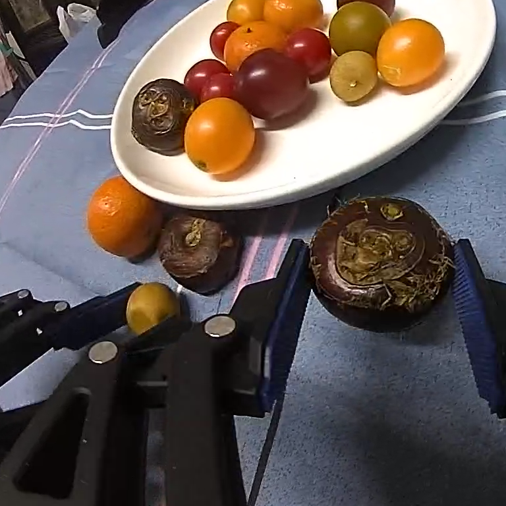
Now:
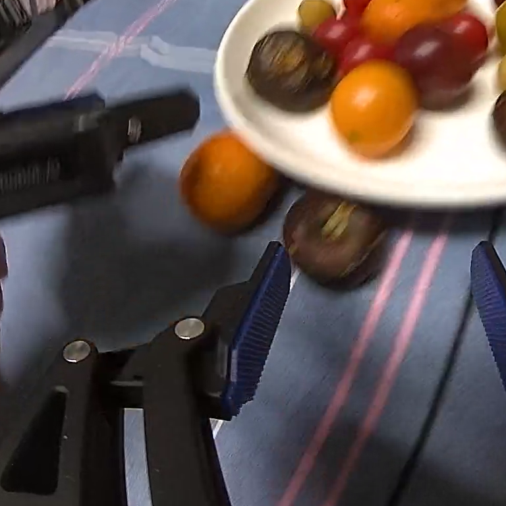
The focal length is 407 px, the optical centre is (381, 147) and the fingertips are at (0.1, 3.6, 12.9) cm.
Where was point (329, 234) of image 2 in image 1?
[188, 244]
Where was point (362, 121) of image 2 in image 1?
[205, 148]
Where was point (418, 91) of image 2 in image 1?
[257, 110]
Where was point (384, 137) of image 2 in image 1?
[228, 157]
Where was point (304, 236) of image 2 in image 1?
[170, 249]
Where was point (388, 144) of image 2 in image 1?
[235, 161]
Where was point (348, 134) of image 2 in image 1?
[198, 161]
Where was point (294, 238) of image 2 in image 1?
[164, 253]
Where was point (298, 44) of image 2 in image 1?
[166, 90]
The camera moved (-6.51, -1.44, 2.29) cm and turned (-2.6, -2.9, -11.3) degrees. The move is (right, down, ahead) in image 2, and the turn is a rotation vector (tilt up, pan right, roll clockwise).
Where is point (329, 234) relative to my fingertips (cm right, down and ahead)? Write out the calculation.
In image 1: (188, 244)
Lens distortion: too large to triangulate
Estimated depth ≈ 15.0 cm
Right of the camera = (x - centre x) × depth / focal length = (329 - 381) × 15.0 / 407 = -1.9 cm
Down from the camera = (y - centre y) × depth / focal length = (234 - 147) × 15.0 / 407 = 3.2 cm
From the fingertips = (right, down, depth) - fingertips = (-1.9, 3.2, 15.0) - (0.1, 3.6, 12.9) = (-2.0, -0.4, 2.1) cm
Would the fingertips close on that exact spot? no
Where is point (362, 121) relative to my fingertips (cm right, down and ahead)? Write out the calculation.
In image 1: (205, 148)
Lens distortion: too large to triangulate
Estimated depth ≈ 16.5 cm
Right of the camera = (x - centre x) × depth / focal length = (362 - 381) × 16.5 / 407 = -0.8 cm
Down from the camera = (y - centre y) × depth / focal length = (121 - 147) × 16.5 / 407 = -1.1 cm
From the fingertips = (right, down, depth) - fingertips = (-0.8, -1.1, 16.5) - (0.1, 3.6, 12.9) = (-0.9, -4.7, 3.6) cm
Would the fingertips close on that exact spot? no
